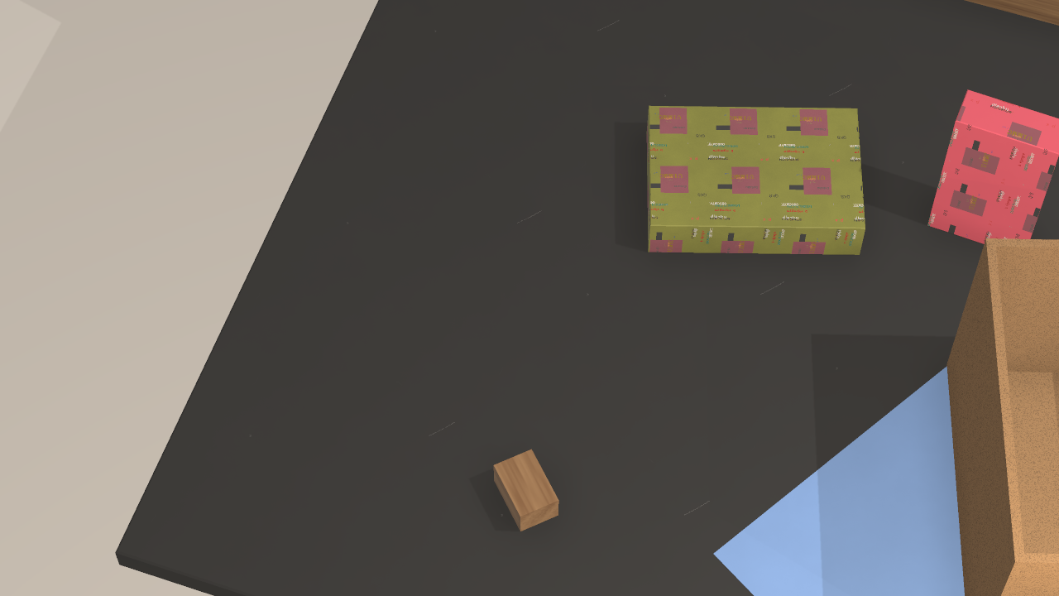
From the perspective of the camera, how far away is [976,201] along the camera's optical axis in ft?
7.301

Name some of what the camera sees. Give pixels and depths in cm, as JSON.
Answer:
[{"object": "block", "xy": [525, 490], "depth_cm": 211.0}]

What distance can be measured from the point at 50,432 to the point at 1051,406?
53.67 inches

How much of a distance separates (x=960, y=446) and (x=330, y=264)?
613 millimetres

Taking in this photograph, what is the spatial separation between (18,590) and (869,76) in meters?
1.235

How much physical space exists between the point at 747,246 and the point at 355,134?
0.403 metres

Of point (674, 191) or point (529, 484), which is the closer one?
point (529, 484)

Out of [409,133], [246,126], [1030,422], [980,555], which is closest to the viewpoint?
[980,555]

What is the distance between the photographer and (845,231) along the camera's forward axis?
2235mm

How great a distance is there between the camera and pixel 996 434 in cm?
195.6

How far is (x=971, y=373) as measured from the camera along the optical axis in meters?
2.077

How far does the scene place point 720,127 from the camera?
2.288m

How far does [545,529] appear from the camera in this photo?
2124mm

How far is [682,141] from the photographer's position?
2280mm

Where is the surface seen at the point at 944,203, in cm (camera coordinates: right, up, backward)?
(39.2, 8.9, -224.7)

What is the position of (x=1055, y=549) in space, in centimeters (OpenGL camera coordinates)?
(46.6, -22.3, -211.1)

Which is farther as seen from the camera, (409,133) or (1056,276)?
(409,133)

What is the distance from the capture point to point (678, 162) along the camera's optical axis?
89.28 inches
